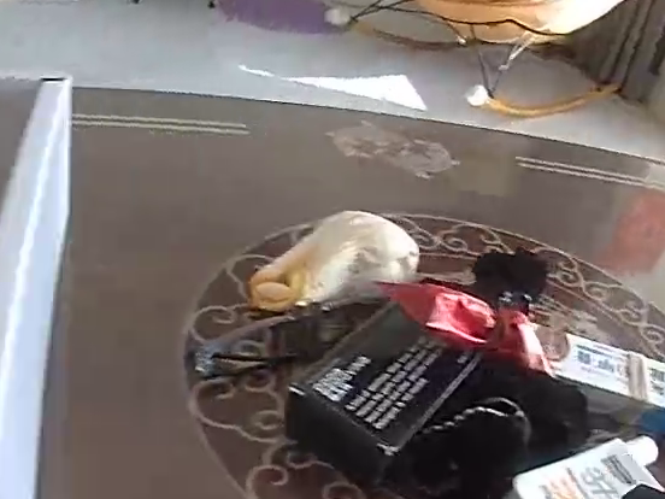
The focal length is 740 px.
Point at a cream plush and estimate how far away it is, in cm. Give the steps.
Location: (358, 253)
Edges: (254, 272), (415, 242)
Size in pixels = √((415 - 254)² + (272 - 242)²) = 164 px
Physical size ≈ 9.6 cm
Distance = focal length × physical size / size in pixels = 740 × 9.6 / 164 = 43.3 cm
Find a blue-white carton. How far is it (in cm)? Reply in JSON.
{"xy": [647, 392], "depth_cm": 41.4}
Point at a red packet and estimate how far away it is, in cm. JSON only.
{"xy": [466, 320], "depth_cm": 37.1}
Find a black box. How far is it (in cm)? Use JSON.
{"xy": [382, 392], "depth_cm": 34.9}
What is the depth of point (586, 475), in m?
0.36
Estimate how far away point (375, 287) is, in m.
0.42
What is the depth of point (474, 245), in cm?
53.9
